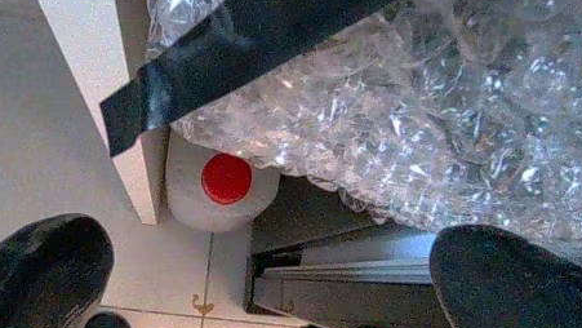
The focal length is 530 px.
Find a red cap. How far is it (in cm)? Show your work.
Position in the image: (226, 173)
Edge pixels: (201, 179), (250, 179)
Apparent size = 250 − 201 = 49 px
Real size ≈ 4.4 cm
Distance = focal length × real size ÷ apparent size = 530 × 4.4 ÷ 49 = 47.6 cm
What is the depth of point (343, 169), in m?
0.13
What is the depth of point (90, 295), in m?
0.10
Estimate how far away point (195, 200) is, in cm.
49.5
